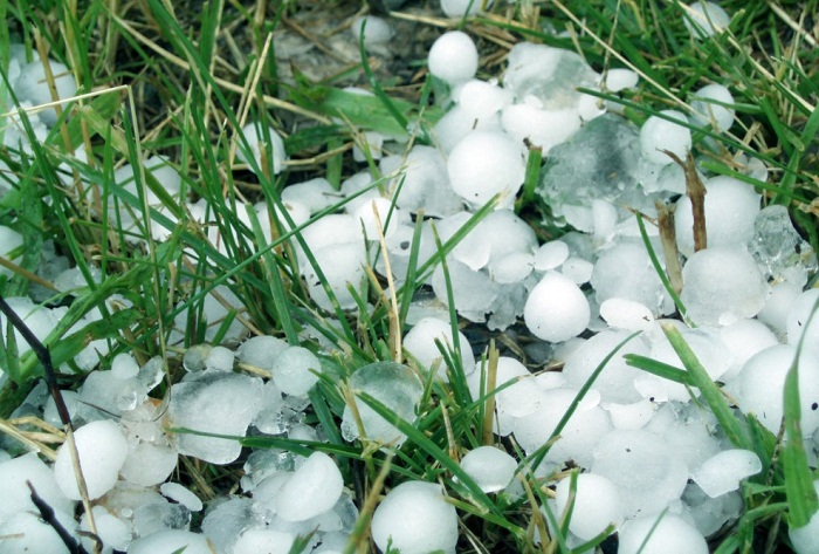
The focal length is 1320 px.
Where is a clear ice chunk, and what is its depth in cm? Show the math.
Pixel: (389, 395)
Opposite edges: (355, 439), (404, 366)
Apparent size = sqrt((404 - 355)^2 + (439 - 366)^2) = 88 px
True size ≈ 1.6 cm
Distance from the camera = focal length * true size / apparent size = 1320 * 1.6 / 88 = 24.0 cm
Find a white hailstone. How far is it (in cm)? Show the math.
Pixel: (641, 470)
Opposite edges: (601, 438), (678, 499)
Apparent size = sqrt((678 - 601)^2 + (499 - 438)^2) = 98 px
True size ≈ 1.8 cm
Distance from the camera = focal length * true size / apparent size = 1320 * 1.8 / 98 = 24.2 cm
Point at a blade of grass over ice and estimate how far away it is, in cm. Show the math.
Pixel: (440, 460)
Opposite edges: (359, 391), (509, 526)
Apparent size = sqrt((509 - 359)^2 + (526 - 391)^2) = 202 px
True size ≈ 3.5 cm
Distance from the camera = focal length * true size / apparent size = 1320 * 3.5 / 202 = 22.9 cm
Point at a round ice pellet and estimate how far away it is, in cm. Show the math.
Pixel: (722, 286)
Opposite edges: (682, 288), (766, 284)
Apparent size = sqrt((766 - 682)^2 + (288 - 284)^2) = 84 px
True size ≈ 1.7 cm
Distance from the camera = focal length * true size / apparent size = 1320 * 1.7 / 84 = 26.7 cm
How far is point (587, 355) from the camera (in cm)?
25.7
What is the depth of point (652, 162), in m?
0.282
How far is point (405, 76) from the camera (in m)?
0.328
